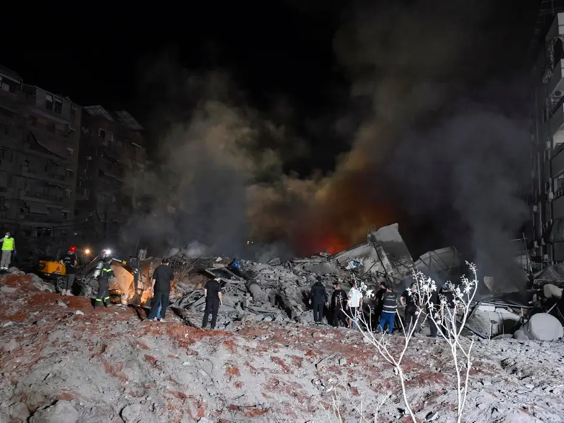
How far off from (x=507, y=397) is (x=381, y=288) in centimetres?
507

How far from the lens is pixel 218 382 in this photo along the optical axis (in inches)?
300

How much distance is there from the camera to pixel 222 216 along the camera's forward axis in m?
36.9

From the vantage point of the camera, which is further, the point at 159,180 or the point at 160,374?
the point at 159,180

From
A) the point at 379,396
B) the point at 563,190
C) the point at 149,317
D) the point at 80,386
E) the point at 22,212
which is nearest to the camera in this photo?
the point at 80,386

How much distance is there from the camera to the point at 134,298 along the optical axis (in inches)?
613

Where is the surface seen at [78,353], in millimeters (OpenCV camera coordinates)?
(-3644, 2538, 7288)

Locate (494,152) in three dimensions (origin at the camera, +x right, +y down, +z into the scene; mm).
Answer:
(14825, -4145, 29399)

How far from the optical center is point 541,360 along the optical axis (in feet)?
30.2

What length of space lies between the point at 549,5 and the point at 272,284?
25.5 metres

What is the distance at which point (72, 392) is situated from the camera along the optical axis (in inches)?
250

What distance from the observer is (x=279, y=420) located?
6.98 metres

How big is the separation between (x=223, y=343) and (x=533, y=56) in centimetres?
3280

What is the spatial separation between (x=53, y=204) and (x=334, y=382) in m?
33.0

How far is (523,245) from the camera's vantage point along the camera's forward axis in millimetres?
26295

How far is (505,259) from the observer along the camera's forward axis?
25196mm

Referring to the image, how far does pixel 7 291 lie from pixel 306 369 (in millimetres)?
8565

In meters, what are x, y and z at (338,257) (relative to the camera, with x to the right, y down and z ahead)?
(3.14, 2.58, 23.17)

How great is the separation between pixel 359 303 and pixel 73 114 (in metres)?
34.0

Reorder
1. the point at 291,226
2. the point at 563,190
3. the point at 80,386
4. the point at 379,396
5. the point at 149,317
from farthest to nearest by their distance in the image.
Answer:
the point at 291,226 → the point at 563,190 → the point at 149,317 → the point at 379,396 → the point at 80,386

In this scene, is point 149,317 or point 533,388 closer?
point 533,388

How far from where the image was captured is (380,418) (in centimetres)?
729

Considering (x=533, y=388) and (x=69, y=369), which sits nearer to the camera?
(x=69, y=369)
